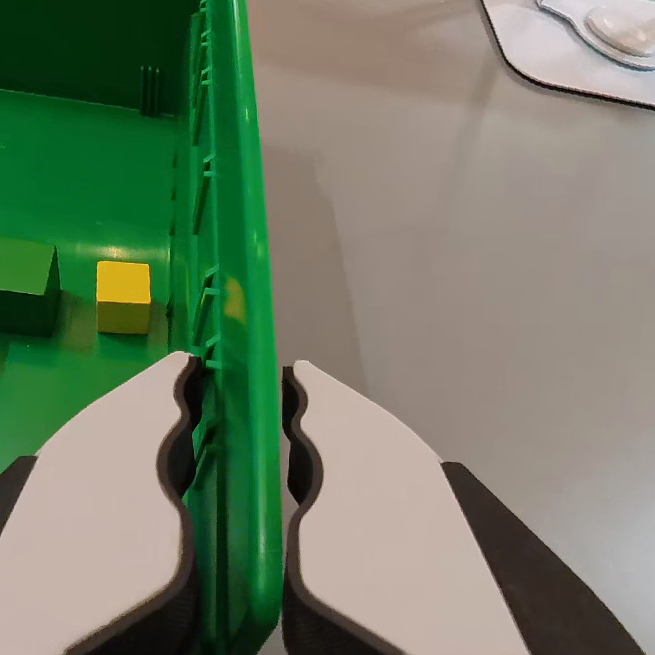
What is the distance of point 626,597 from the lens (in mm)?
221

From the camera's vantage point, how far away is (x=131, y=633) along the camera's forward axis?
2.36 inches

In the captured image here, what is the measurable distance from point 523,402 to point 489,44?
1.025 feet

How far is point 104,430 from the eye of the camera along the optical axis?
94 millimetres

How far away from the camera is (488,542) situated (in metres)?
0.078

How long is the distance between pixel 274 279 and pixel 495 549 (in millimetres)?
200

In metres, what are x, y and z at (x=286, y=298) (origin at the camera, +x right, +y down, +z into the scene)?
(-0.022, -0.011, 0.260)

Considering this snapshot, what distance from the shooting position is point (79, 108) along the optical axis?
0.934ft

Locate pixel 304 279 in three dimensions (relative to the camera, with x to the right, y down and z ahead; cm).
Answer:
(-1.4, -2.0, 27.0)

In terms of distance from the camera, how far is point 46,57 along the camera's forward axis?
0.890 ft

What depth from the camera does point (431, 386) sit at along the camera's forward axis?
25.5 centimetres

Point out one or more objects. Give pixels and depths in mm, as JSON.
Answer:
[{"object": "smaller yellow cube", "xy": [122, 295], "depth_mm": 202}, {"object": "green plastic bin", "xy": [251, 245], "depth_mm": 128}, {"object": "small green cube", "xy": [14, 284], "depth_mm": 183}, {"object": "grey table", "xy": [518, 388], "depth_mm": 270}]

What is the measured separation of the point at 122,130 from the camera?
0.285m
